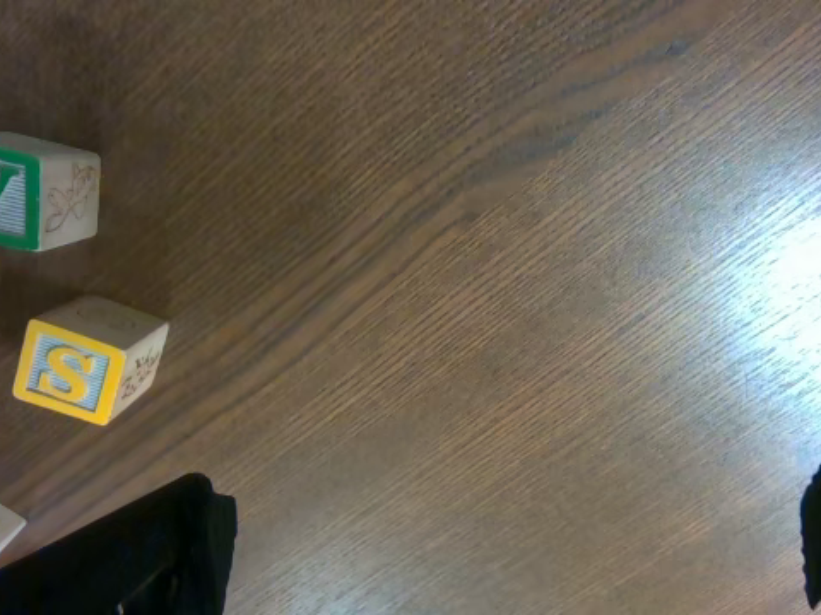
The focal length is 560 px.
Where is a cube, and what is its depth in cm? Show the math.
Location: (93, 344)
Opposite edges: (70, 416), (107, 300)
Size in pixels = sqrt((107 - 70)^2 + (416 - 300)^2) = 122 px
Actual size ≈ 4.2 cm
Distance from the camera = focal length * actual size / size in pixels = 560 * 4.2 / 122 = 19.3 cm
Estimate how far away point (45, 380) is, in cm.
18.1
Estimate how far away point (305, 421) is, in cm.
22.7
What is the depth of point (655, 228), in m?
0.21
